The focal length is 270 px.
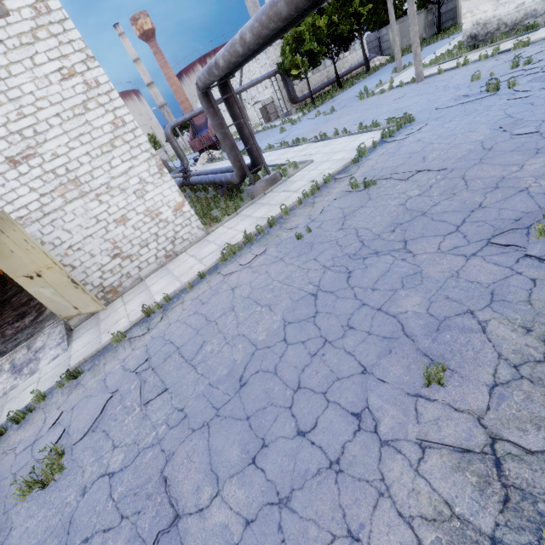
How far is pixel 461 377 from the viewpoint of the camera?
11.4 feet

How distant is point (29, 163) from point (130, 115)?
11.9 ft

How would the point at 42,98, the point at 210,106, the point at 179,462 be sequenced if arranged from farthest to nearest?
the point at 210,106, the point at 42,98, the point at 179,462

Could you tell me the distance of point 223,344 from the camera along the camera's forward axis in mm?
5934

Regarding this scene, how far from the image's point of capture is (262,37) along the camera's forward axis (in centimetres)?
712

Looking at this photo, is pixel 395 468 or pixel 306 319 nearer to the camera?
pixel 395 468

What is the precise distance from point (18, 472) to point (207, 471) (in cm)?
468

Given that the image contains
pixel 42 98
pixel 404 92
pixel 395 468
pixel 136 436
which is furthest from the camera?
pixel 404 92

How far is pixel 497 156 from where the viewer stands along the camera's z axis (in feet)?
23.5

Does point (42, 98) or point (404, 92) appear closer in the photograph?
point (42, 98)

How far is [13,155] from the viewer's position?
8.55m

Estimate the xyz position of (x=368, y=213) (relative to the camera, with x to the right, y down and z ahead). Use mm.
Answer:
(2703, -1670, 7688)

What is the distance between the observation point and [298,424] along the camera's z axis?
389 centimetres

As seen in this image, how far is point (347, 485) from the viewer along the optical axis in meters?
3.11

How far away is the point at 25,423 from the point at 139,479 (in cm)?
478

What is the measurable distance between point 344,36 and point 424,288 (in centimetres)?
3674

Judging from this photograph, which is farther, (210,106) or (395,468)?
(210,106)

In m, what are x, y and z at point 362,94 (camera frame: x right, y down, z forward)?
(7.53, -14.95, 22.83)

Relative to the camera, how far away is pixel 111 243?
10594 mm

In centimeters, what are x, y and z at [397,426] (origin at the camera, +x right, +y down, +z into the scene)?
(153, 189, 335)

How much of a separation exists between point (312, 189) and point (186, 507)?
9.65m

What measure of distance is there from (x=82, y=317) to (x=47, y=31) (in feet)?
30.9

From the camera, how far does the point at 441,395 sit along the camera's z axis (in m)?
3.41
